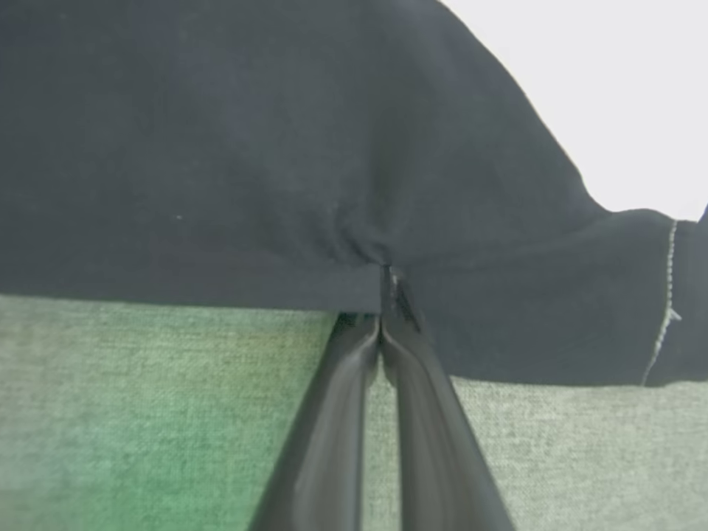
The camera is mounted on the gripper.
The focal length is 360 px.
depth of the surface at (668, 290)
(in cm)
Approximately 12.2 cm.

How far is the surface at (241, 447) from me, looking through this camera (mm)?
Approximately 94 mm.

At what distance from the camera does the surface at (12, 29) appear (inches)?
Approximately 3.1 in.

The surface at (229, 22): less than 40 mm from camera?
Nope.

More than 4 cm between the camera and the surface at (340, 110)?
Yep.

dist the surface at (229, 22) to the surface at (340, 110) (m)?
Approximately 0.034 m.

